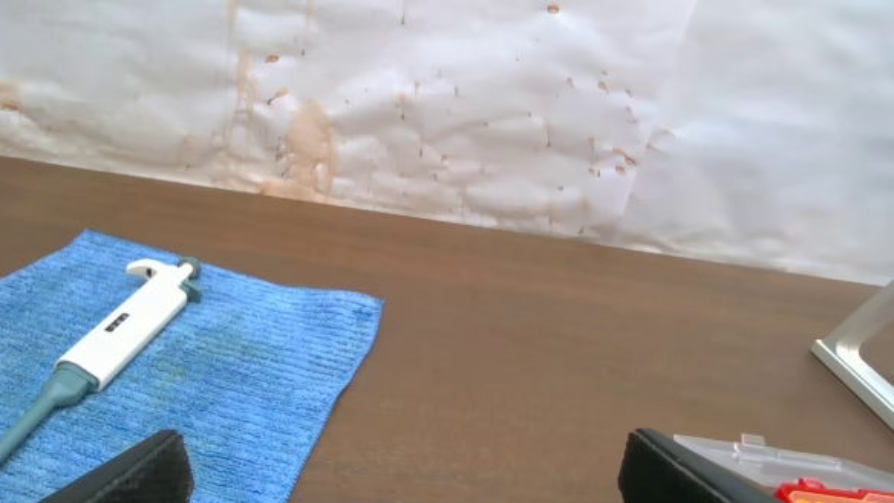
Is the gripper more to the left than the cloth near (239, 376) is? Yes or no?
no
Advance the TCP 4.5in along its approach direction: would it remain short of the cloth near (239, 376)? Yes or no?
yes
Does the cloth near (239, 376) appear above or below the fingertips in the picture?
above
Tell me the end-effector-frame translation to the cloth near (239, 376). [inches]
left 4.7, down 5.5, forward 7.7
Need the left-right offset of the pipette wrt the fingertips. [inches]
left 7.9
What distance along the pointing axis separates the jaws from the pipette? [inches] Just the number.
7.1
